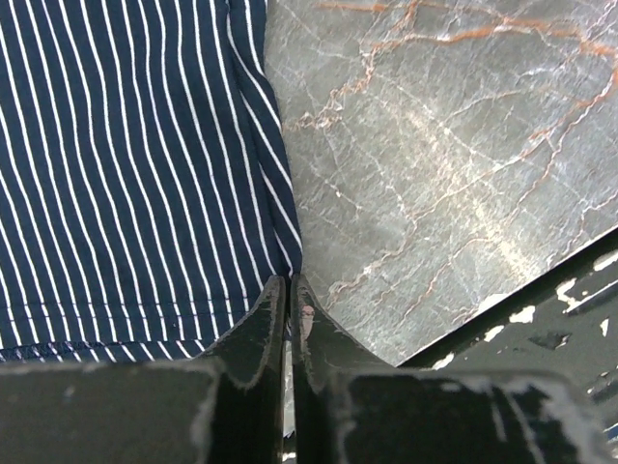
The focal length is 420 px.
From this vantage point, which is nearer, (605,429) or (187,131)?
(187,131)

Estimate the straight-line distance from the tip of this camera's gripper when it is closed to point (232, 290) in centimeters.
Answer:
2.1

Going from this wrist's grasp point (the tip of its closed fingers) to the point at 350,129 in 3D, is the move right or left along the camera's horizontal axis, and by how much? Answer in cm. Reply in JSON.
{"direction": "right", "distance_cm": 2.1}

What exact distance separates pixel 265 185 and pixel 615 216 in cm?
11.9

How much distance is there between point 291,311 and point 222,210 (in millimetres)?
50

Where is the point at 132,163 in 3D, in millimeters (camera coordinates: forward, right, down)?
(140, -60, -23)

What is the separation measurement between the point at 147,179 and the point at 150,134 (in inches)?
0.59

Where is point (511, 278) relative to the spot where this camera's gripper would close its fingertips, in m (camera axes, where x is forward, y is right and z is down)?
(0.000, 0.079, -0.003)

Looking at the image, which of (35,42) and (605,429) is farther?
(605,429)

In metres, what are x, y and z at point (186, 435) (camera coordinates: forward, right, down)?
(0.030, -0.009, 0.015)

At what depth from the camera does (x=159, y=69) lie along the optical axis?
13.3cm

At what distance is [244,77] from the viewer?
0.442 ft

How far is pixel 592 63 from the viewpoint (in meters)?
0.133

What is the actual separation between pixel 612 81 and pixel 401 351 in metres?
0.113

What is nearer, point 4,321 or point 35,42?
point 35,42

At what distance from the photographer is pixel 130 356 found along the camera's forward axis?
6.18 inches

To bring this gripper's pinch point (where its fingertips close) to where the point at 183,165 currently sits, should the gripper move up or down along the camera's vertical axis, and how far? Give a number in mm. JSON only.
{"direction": "up", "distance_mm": 41}

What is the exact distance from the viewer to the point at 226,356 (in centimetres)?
7.9

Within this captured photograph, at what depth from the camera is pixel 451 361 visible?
15.6 cm

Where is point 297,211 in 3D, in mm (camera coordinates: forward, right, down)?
(146, -4, -7)

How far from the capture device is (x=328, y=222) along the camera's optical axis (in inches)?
5.75

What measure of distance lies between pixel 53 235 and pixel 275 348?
0.107 meters

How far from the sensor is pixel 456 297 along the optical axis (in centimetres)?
15.1

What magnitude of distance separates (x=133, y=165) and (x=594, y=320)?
0.561 feet

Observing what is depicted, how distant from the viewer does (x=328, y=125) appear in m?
0.139
